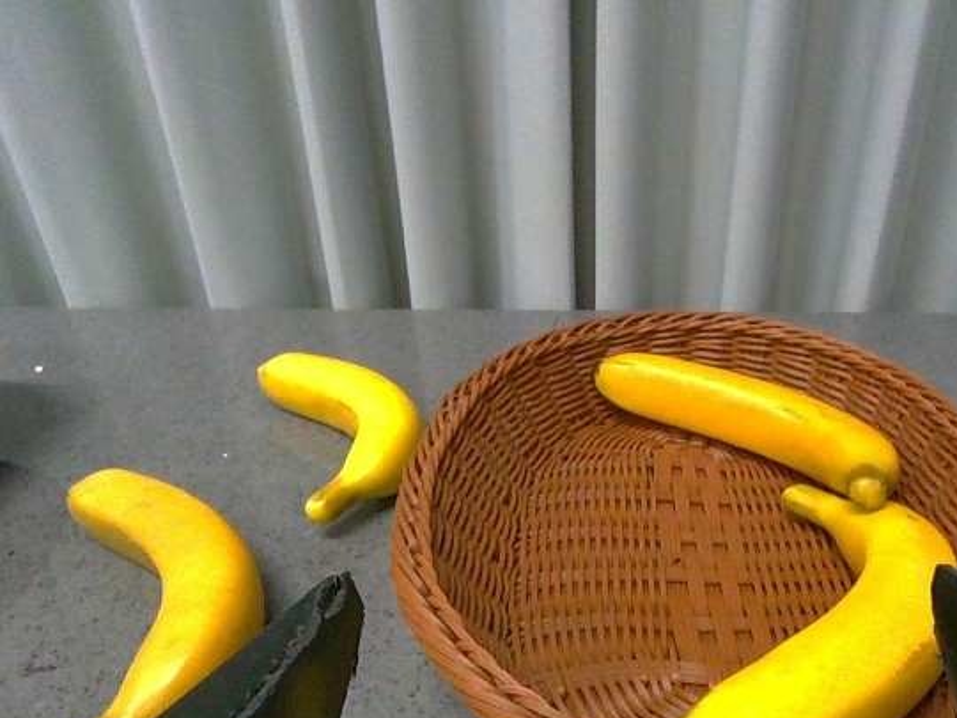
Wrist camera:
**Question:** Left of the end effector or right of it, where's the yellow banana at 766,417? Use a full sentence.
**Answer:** To line up with the yellow banana at 766,417, the gripper must shift right.

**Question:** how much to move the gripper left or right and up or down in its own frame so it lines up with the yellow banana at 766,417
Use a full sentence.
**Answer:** To center the yellow banana at 766,417 on the tool axis, the gripper moves 0.097 meters right and 0.111 meters down.

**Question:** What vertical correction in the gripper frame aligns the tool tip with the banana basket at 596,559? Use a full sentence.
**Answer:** The TCP, moving up or down in the tool frame to center on the banana basket at 596,559, needs to go 0.146 meters down.

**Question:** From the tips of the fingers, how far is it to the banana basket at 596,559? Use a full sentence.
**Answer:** The distance separating the banana basket from the fingertips is 0.232 meters.

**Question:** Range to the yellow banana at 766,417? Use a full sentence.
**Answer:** The range from the camera to the yellow banana at 766,417 is 0.377 meters.

